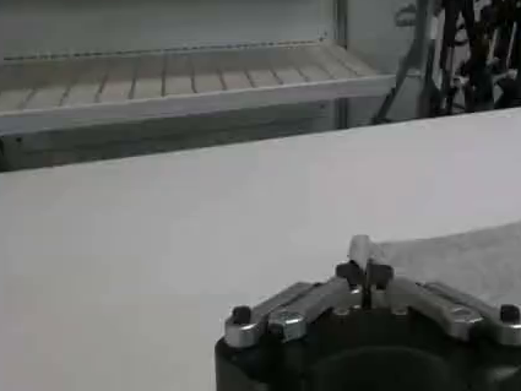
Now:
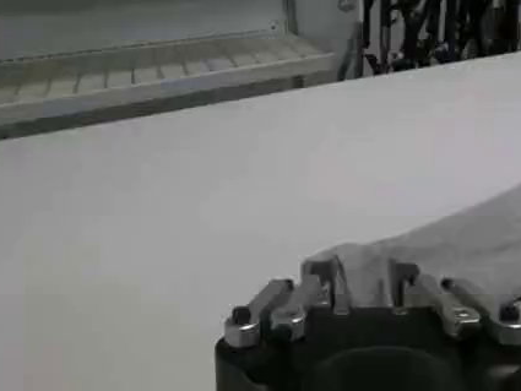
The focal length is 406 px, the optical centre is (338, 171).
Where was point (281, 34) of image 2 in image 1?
[329, 48]
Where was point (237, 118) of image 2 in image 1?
[293, 166]
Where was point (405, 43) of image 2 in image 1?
[470, 67]
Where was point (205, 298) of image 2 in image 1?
out of view
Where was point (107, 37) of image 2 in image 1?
[139, 39]
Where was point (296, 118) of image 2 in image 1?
[374, 174]
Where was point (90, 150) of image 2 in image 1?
[92, 203]
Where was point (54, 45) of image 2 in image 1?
[81, 45]
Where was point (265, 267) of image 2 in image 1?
out of view
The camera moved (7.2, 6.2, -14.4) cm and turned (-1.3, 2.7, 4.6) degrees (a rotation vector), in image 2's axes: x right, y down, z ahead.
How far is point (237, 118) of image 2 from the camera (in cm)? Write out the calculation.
Same point in image 1: (293, 166)
Lens distortion: small
Without the rotation = (293, 166) rotated by (1.3, -2.7, -4.6) degrees = (273, 161)
Disparity in y = 161 - 118 = 43 px
Pixels from centre = 161 - 171 = -10 px
Depth = (focal length * move down - pixels from centre * move ahead) / disparity = (406 * 6.2 - (-10) * (-14.4)) / 43 = (2517.2 - 144) / 43 = 2373.2 / 43 = 55.2 cm
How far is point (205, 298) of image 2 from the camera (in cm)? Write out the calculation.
Same point in image 1: out of view, so can't triangulate
Estimated depth ~ 27.3 cm
